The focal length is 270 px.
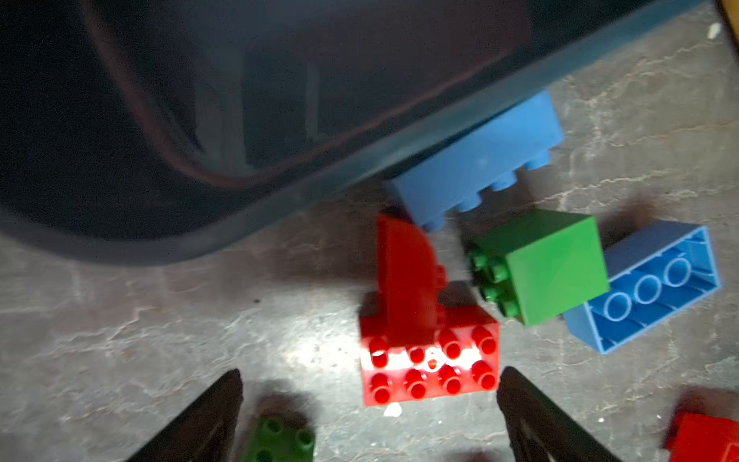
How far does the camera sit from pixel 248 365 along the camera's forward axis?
0.440 feet

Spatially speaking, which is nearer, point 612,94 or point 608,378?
point 612,94

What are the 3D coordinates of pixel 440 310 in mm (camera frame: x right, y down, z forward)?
(29, 30, 110)

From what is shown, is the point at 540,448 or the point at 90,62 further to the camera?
the point at 90,62

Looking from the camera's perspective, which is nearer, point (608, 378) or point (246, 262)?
point (246, 262)

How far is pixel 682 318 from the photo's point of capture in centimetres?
15.5

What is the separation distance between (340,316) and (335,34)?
0.12 m

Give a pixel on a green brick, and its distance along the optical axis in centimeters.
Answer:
(546, 266), 10.8 centimeters

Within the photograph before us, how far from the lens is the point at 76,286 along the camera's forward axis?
0.398 feet

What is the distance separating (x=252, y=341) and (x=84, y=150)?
9.4cm

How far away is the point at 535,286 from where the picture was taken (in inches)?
4.28

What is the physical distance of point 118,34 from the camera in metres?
0.10

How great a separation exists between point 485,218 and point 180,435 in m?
0.14

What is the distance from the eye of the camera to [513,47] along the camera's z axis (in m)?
0.12

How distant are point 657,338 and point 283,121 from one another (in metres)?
0.23

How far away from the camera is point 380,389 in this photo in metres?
0.12

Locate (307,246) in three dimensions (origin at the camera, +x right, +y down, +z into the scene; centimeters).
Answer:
(-3.0, 0.7, 12.9)

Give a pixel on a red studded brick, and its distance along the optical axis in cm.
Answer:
(429,357), 12.2 cm

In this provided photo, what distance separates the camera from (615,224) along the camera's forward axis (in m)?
0.14

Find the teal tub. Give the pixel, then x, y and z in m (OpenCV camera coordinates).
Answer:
[280, 191], at (-0.019, -0.008, 0.059)
